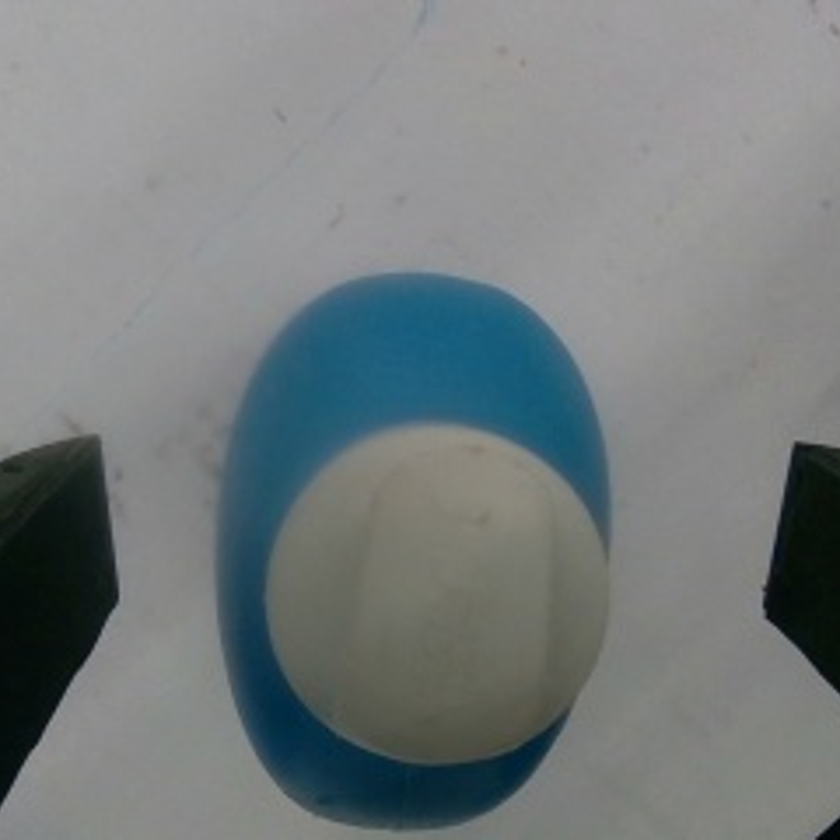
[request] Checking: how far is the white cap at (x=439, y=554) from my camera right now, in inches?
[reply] 2.4 inches
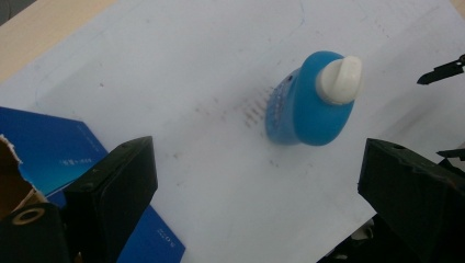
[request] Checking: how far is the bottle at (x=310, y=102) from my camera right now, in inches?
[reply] 7.6 inches
